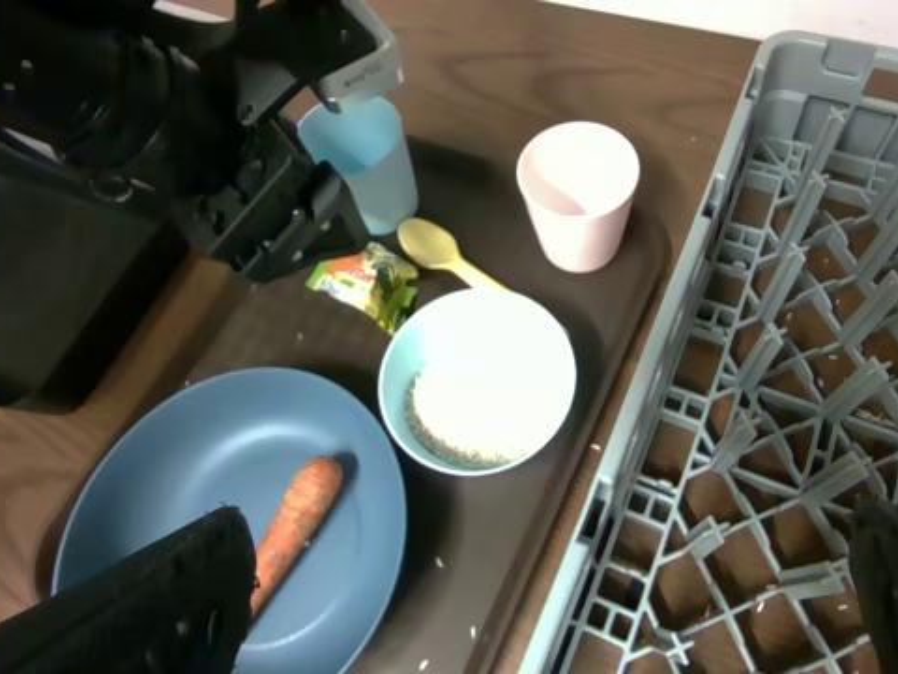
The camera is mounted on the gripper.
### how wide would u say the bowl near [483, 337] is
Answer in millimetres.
121 mm

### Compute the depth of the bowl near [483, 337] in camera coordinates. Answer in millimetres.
408 mm

